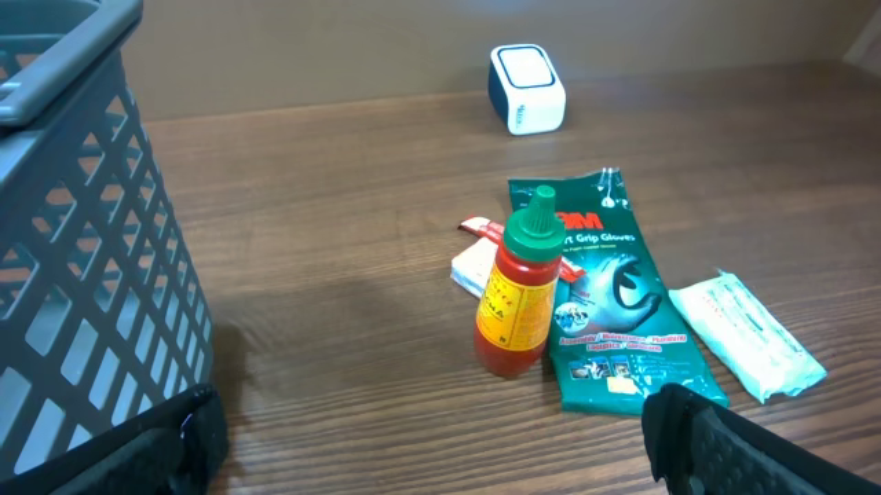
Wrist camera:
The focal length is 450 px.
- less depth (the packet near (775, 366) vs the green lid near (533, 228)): green lid
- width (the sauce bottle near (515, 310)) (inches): 2
